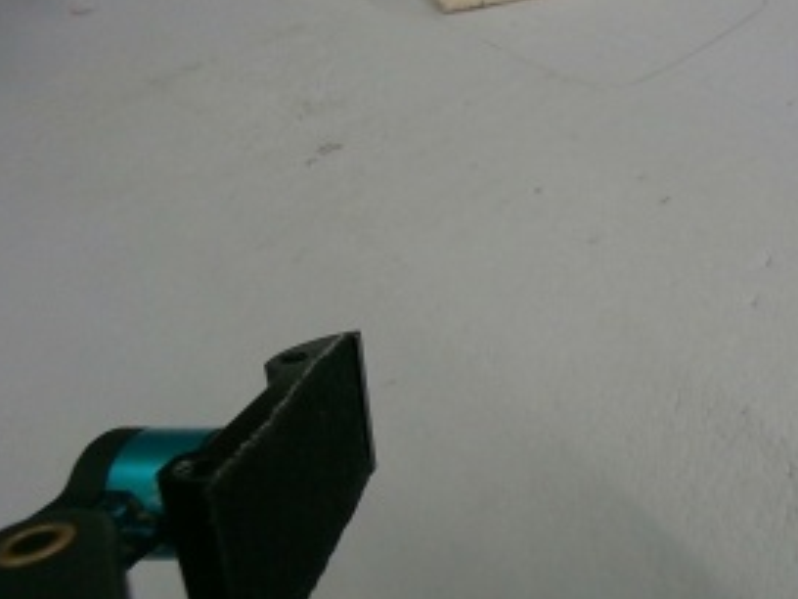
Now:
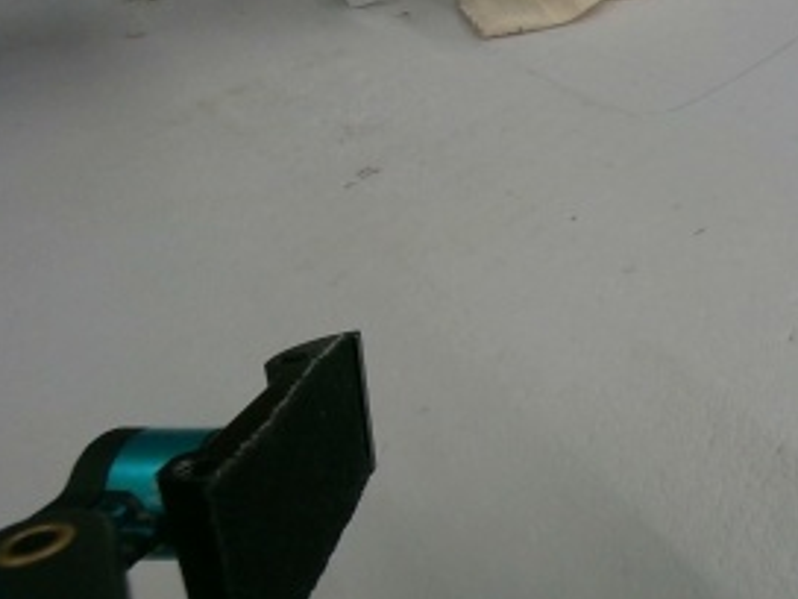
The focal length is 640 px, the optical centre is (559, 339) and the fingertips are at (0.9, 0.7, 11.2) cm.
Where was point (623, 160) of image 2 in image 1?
[587, 132]
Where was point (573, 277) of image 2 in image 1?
[539, 248]
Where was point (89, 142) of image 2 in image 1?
[37, 121]
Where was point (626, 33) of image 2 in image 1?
[588, 6]
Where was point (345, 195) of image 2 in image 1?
[306, 171]
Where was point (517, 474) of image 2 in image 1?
[486, 443]
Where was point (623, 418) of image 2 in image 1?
[590, 385]
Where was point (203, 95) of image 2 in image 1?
[156, 72]
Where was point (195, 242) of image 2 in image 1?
[152, 221]
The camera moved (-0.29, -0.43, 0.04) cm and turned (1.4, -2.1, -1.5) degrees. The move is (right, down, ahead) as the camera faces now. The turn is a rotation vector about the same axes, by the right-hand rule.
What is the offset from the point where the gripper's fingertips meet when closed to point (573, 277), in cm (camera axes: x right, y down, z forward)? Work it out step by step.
In image 1: (539, 248)
Lens distortion: small
Without the rotation = (539, 248) rotated by (-1.4, 2.1, 1.5) degrees = (565, 264)
Shift in y = 264 − 277 = -13 px
Pixels from centre = 264 − 339 = -75 px
Depth = (focal length × move down − pixels from centre × move ahead) ÷ shift = (640 × (-0.43) − (-75) × 0.04) ÷ (-13) = (-275.2 − (-3)) ÷ (-13) = -272.2 ÷ (-13) = 20.9 cm
Right of the camera = (x − centre x) × depth ÷ focal length = (573 − 559) × 20.9 ÷ 640 = 0.5 cm
Down from the camera = (y − centre y) × depth ÷ focal length = (277 − 339) × 20.9 ÷ 640 = -2.0 cm
From the fingertips = (right, down, depth) − fingertips = (0.5, -2.0, 20.9) − (0.9, 0.7, 11.2) = (-0.4, -2.7, 9.7) cm
Between the fingers? no
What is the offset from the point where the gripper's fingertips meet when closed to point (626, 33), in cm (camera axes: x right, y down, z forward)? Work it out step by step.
In image 1: (588, 6)
Lens distortion: small
Without the rotation = (588, 6) rotated by (-1.4, 2.1, 1.5) degrees = (619, 26)
Shift in x = 619 − 626 = -7 px, too small to triangulate
Estimated depth ≈ 32.4 cm
Right of the camera = (x − centre x) × depth ÷ focal length = (626 − 559) × 32.4 ÷ 640 = 3.4 cm
Down from the camera = (y − centre y) × depth ÷ focal length = (33 − 339) × 32.4 ÷ 640 = -15.5 cm
From the fingertips = (right, down, depth) − fingertips = (3.4, -15.5, 32.4) − (0.9, 0.7, 11.2) = (2.5, -16.2, 21.2) cm
Between the fingers? no
